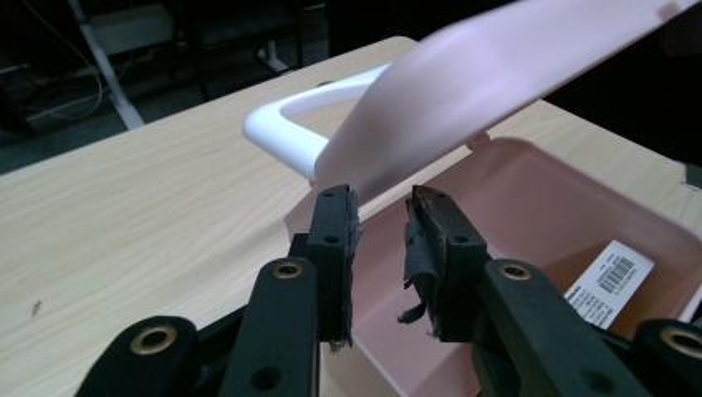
<question>Compute the depth of the point at 507,202 in camera coordinates. Answer in inches.</question>
<answer>It's 12.8 inches away.</answer>
<question>Compute the depth of the point at 525,225 in camera coordinates. Answer in inches.</question>
<answer>It's 12.8 inches away.</answer>
<question>Compute the depth of the point at 278,192 in camera coordinates. Answer in inches.</question>
<answer>It's 16.5 inches away.</answer>
<question>Compute the depth of the point at 171,75 in camera coordinates. Answer in inches.</question>
<answer>It's 67.5 inches away.</answer>
<question>Compute the depth of the point at 73,100 in camera coordinates. Answer in inches.</question>
<answer>It's 63.1 inches away.</answer>
<question>Compute the depth of the point at 33,242 in camera coordinates. Answer in inches.</question>
<answer>It's 14.3 inches away.</answer>
<question>Estimate how far from the lens the point at 274,58 is. Answer in inches.</question>
<answer>I'd say 72.7 inches.</answer>
